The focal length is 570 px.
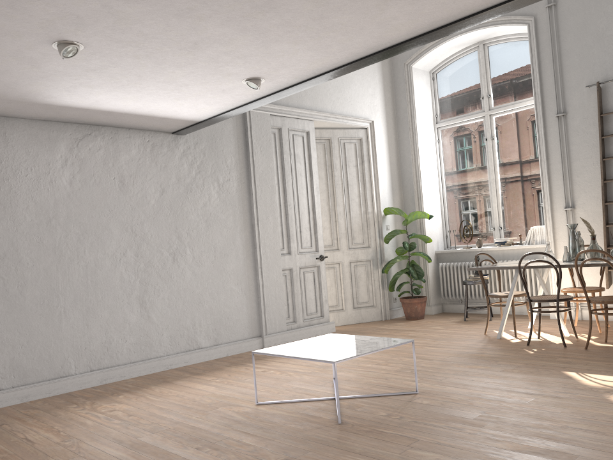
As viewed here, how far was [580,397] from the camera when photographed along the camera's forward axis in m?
3.75

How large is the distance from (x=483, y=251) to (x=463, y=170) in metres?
1.29

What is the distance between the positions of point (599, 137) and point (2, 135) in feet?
20.6

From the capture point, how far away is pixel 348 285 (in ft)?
26.5

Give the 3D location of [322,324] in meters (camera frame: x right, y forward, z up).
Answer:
(0.20, 7.33, -1.22)

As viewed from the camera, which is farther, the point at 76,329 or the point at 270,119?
the point at 270,119

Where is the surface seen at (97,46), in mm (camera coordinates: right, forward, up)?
(-1293, 3502, 1130)

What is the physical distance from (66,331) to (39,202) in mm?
1187

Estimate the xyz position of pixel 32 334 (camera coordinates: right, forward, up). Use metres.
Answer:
(-2.39, 4.90, -0.91)

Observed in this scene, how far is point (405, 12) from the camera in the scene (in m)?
3.37

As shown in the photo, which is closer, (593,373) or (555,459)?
(555,459)

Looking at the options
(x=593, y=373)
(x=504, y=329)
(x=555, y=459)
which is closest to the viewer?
(x=555, y=459)

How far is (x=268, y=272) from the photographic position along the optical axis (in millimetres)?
6798

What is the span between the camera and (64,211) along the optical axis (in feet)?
17.0

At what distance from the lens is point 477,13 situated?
11.3 ft

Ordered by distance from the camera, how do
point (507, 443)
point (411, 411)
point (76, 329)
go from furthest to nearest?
point (76, 329)
point (411, 411)
point (507, 443)

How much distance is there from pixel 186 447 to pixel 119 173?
3129 millimetres

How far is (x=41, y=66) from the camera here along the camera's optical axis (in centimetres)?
376

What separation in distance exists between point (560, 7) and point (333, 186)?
3596 millimetres

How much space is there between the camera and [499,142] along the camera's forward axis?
8150 mm

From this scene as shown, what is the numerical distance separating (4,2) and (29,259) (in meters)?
2.69

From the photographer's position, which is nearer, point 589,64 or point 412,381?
point 412,381

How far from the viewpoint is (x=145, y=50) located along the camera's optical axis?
3620 millimetres
